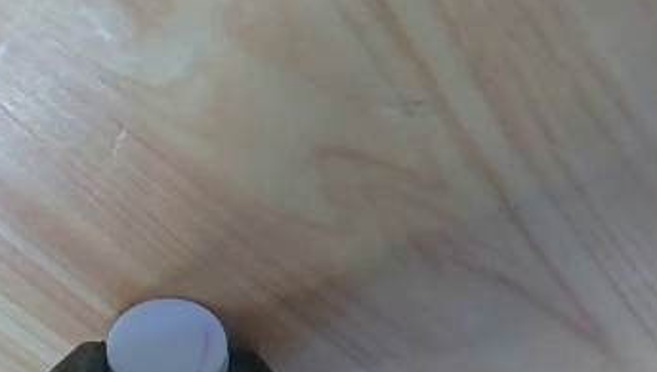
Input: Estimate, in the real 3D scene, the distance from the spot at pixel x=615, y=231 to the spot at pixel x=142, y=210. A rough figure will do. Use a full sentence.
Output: The segment joining the spot at pixel x=615, y=231 and the spot at pixel x=142, y=210 has a length of 3 in.
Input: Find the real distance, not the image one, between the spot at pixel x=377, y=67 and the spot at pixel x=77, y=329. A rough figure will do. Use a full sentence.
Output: Taking depth into account, the spot at pixel x=377, y=67 and the spot at pixel x=77, y=329 are 3 in apart.
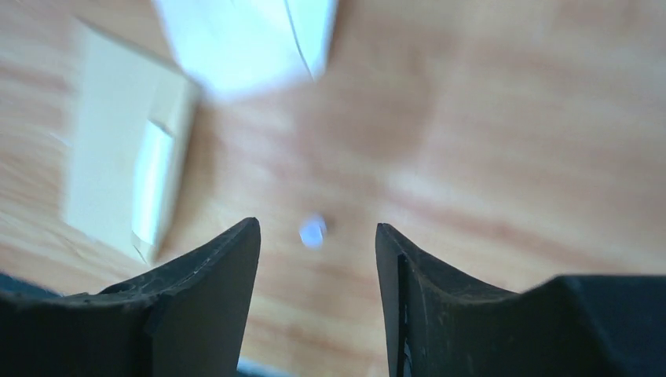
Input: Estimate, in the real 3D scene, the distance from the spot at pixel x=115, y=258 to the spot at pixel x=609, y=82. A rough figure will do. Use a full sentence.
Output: The segment joining the spot at pixel x=115, y=258 and the spot at pixel x=609, y=82 has a length of 20 in.
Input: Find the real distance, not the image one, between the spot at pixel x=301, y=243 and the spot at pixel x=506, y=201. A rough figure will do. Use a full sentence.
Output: Taking depth into account, the spot at pixel x=301, y=243 and the spot at pixel x=506, y=201 are 7 in apart.
